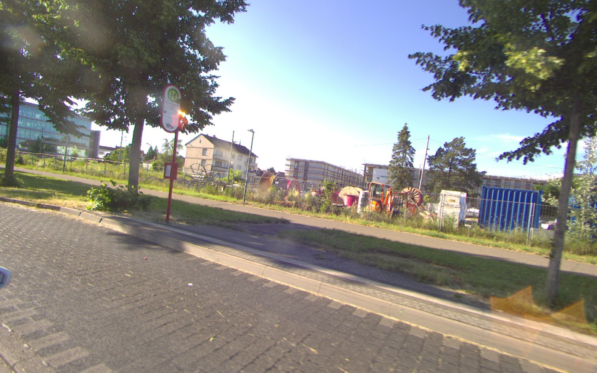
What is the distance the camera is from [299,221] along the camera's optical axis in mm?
14585

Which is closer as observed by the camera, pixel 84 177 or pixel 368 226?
pixel 368 226

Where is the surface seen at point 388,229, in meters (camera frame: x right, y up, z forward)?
(4.23, -1.60, 14.65)

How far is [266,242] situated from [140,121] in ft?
18.4

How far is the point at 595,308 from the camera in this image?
16.1 ft

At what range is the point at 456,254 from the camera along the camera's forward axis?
948cm

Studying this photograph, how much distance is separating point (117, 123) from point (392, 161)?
7012 centimetres

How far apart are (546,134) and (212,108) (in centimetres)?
799

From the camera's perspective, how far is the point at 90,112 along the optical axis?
10.3 metres

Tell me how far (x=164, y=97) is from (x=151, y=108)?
5.32 feet

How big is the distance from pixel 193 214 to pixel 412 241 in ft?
27.2

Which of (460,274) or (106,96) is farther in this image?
(106,96)

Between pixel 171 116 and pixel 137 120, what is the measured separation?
6.95 feet

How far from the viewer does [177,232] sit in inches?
276

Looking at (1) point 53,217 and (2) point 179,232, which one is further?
(1) point 53,217

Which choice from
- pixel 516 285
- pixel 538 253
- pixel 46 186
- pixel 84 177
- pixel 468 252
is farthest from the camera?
pixel 84 177

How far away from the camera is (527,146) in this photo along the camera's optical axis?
5.53 m

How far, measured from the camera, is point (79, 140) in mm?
16695

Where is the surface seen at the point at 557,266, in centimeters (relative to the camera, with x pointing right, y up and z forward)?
(367, -99, 436)

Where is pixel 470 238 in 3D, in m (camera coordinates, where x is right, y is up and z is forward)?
(7.71, -1.91, 13.84)

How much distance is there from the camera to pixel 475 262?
8.15 metres

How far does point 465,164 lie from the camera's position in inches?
2536

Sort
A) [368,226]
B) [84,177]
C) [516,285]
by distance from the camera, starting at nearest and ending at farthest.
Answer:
[516,285] < [368,226] < [84,177]
